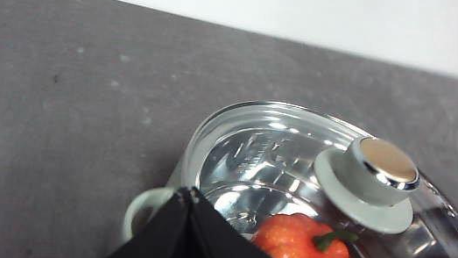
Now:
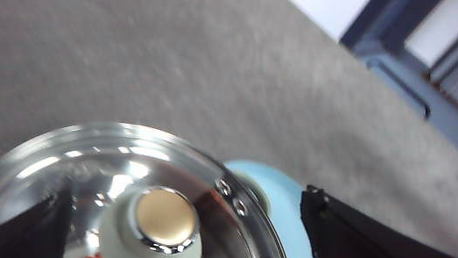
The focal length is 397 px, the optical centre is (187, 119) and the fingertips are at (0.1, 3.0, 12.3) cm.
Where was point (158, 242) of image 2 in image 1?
[381, 173]
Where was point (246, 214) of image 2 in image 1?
[454, 219]
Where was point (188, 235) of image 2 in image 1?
[409, 179]
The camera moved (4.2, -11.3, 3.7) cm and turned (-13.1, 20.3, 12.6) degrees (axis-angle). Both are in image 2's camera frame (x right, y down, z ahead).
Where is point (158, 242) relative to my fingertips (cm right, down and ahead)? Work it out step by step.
Same point in image 1: (381, 173)
Lens distortion: small
Without the rotation = (381, 173) rotated by (13.1, -20.3, -12.6) degrees = (225, 56)
Shift in y = 56 - 242 = -186 px
Pixels from centre = 56 - 119 = -63 px
Depth = (focal length · move down - pixels from centre · move ahead) / shift = (397 · (-11.3) - (-63) · 3.7) / (-186) = (-4486.1 - (-233.1)) / (-186) = -4253 / (-186) = 22.9 cm
Right of the camera = (x - centre x) · depth / focal length = (158 - 187) · 22.9 / 397 = -1.7 cm
Down from the camera = (y - centre y) · depth / focal length = (242 - 119) · 22.9 / 397 = 7.1 cm
Offset = (right, down, depth) - fingertips = (-1.7, 7.1, 22.9) - (0.1, 3.0, 12.3) = (-1.8, 4.1, 10.6) cm
Is that point where the fingertips would close? no
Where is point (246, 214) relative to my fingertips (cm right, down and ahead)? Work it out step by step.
Same point in image 1: (454, 219)
Lens distortion: small
Without the rotation = (454, 219) rotated by (13.1, -20.3, -12.6) degrees = (285, 82)
Shift in y = 82 - 214 = -132 px
Pixels from centre = 82 - 119 = -37 px
Depth = (focal length · move down - pixels from centre · move ahead) / shift = (397 · (-11.3) - (-37) · 3.7) / (-132) = (-4486.1 - (-136.9)) / (-132) = -4349.2 / (-132) = 32.9 cm
Right of the camera = (x - centre x) · depth / focal length = (246 - 187) · 32.9 / 397 = 4.9 cm
Down from the camera = (y - centre y) · depth / focal length = (214 - 119) · 32.9 / 397 = 7.9 cm
Offset = (right, down, depth) - fingertips = (4.9, 7.9, 32.9) - (0.1, 3.0, 12.3) = (4.8, 4.9, 20.6) cm
Is that point where the fingertips would close? no
